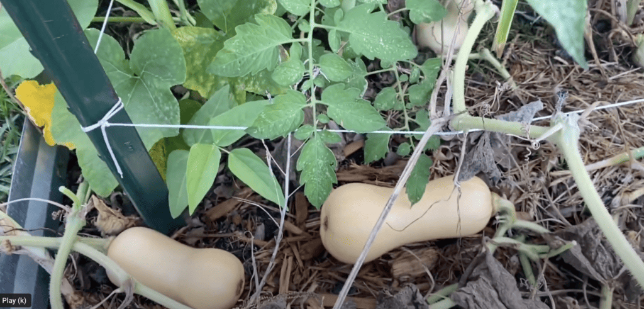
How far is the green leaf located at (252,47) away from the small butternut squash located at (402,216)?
Roughly 26.0 cm.
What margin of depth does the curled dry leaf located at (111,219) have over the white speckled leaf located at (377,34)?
Roughly 9.1 cm.
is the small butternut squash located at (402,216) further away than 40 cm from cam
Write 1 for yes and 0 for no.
1
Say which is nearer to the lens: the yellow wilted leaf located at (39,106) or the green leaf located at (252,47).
The green leaf.
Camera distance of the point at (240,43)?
Roughly 48.5 cm.
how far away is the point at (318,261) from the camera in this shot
Roughly 65.4 cm.
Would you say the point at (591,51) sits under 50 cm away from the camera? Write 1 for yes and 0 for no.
0
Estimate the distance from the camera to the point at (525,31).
Roughly 78.5 cm.
